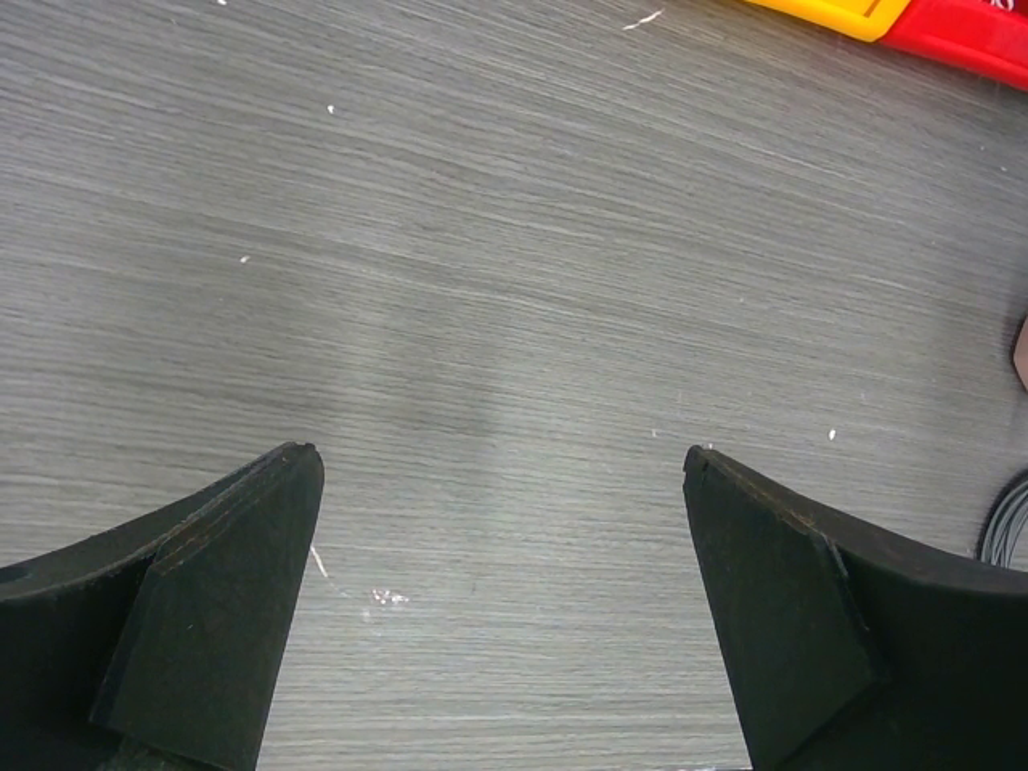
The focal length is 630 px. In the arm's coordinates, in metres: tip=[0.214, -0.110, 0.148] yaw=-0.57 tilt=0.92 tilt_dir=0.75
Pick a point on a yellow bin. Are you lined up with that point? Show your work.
Yellow bin: at (861, 28)
Spot straight below the gripper: (406, 431)
Gap right in the picture: about 0.217 m
Gap up in the picture: about 0.197 m
Picture right, in the arm's axes = (cos(yaw), sin(yaw)) = (cos(-0.57), sin(-0.57)) = (0.842, -0.540)
Picture up, in the arm's axes = (-sin(yaw), cos(yaw)) = (0.540, 0.842)
Move = gap right * picture right + gap up * picture up = 0.217 * (0.842, -0.540) + 0.197 * (0.540, 0.842) = (0.289, 0.049) m
Target = tip + move = (0.214, -0.110) + (0.289, 0.049) = (0.503, -0.061) m
Distance to move = sqrt(0.289^2 + 0.049^2) = 0.293 m
Lined up (within 0.02 m)? 0.293 >= 0.02, so no
